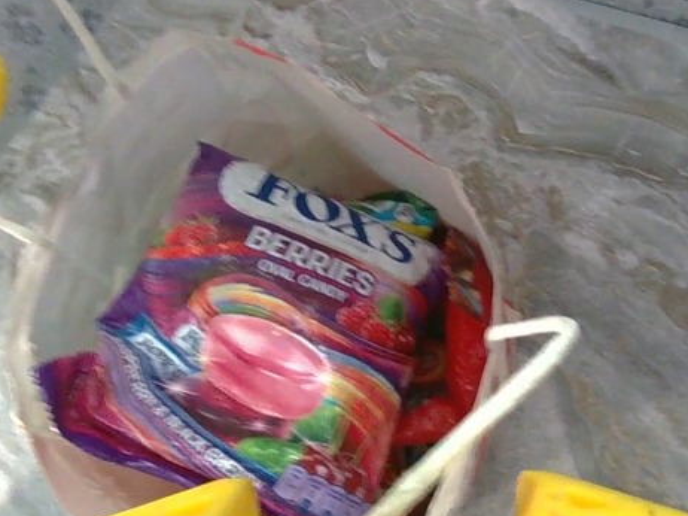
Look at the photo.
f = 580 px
Prompt: If the image gets a direction arrow showing which way the gripper must move to reach the packet at pixel (255, 360), does it point right or left?
(1) right (2) left
Response: 2

Prompt: Which way should the camera pan to bring the bag at pixel (225, 94) to the centre of the view, right or left?
(1) right (2) left
Response: 2

Prompt: If you kept only the pixel columns with index above width / 2, would the part of the bag at pixel (225, 94) still be visible?
(1) no (2) yes
Response: 1

